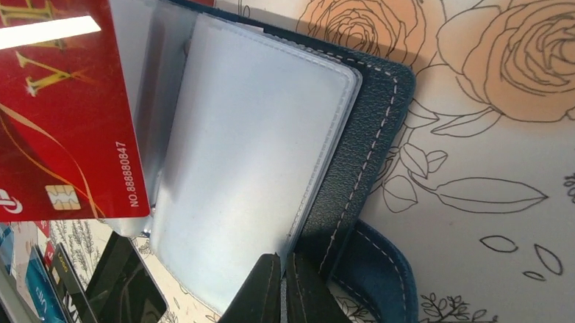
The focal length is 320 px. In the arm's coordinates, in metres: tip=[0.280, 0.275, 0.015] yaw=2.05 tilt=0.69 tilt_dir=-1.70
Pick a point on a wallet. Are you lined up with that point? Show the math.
Wallet: at (270, 108)
Where the gripper would land if it went straight down: (287, 270)
Gap right in the picture: about -0.003 m
Gap up in the picture: about 0.049 m
Picture right, in the arm's axes = (cos(yaw), sin(yaw)) = (cos(2.05), sin(2.05)) = (-0.461, 0.887)
Picture up, in the arm's axes = (-sin(yaw), cos(yaw)) = (-0.887, -0.461)
Move = gap right * picture right + gap up * picture up = -0.003 * (-0.461, 0.887) + 0.049 * (-0.887, -0.461) = (-0.042, -0.025) m
New position = tip + move = (0.280, 0.275) + (-0.042, -0.025) = (0.238, 0.250) m
Length of the move = sqrt((-0.042)^2 + (-0.025)^2) = 0.049 m
Lined up (within 0.02 m)? 0.049 >= 0.02, so no
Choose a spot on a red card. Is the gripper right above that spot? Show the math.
Red card: at (56, 167)
Where the gripper would land if it went straight down: (287, 270)
Gap right in the picture: about -0.060 m
Gap up in the picture: about 0.032 m
Picture right, in the arm's axes = (cos(yaw), sin(yaw)) = (cos(2.05), sin(2.05)) = (-0.461, 0.887)
Picture up, in the arm's axes = (-sin(yaw), cos(yaw)) = (-0.887, -0.461)
Move = gap right * picture right + gap up * picture up = -0.060 * (-0.461, 0.887) + 0.032 * (-0.887, -0.461) = (-0.001, -0.068) m
New position = tip + move = (0.280, 0.275) + (-0.001, -0.068) = (0.279, 0.207) m
Length of the move = sqrt((-0.001)^2 + (-0.068)^2) = 0.068 m
Lined up (within 0.02 m)? 0.068 >= 0.02, so no
